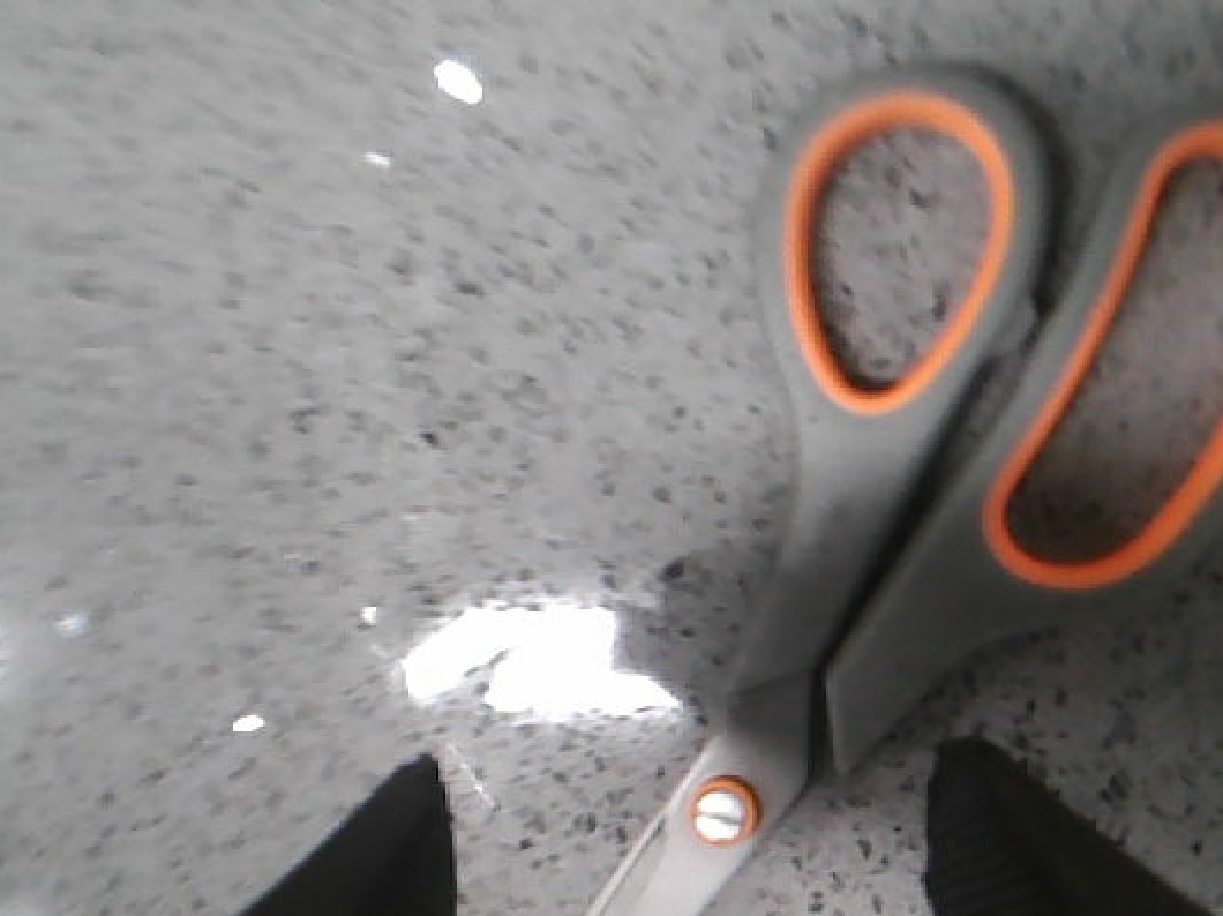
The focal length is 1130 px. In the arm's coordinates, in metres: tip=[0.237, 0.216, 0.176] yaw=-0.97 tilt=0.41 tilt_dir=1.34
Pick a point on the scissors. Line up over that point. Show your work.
Scissors: pixel (903, 575)
Where the gripper would land: (798, 726)
Gap right in the image ~ 0.015 m
Gap up in the image ~ 0.022 m
Image right, in the arm's axes = (cos(yaw), sin(yaw)) = (cos(-0.97), sin(-0.97)) = (0.565, -0.825)
Image up, in the arm's axes = (-sin(yaw), cos(yaw)) = (0.825, 0.565)
Move = gap right * image right + gap up * image up = 0.015 * (0.565, -0.825) + 0.022 * (0.825, 0.565) = (0.027, 0.000) m
New position = tip + move = (0.237, 0.216) + (0.027, 0.000) = (0.264, 0.216) m
Distance to move = sqrt(0.027**2 + 0.000**2) = 0.027 m
Lined up to begin with (within 0.02 m)? 0.027 >= 0.02, so no
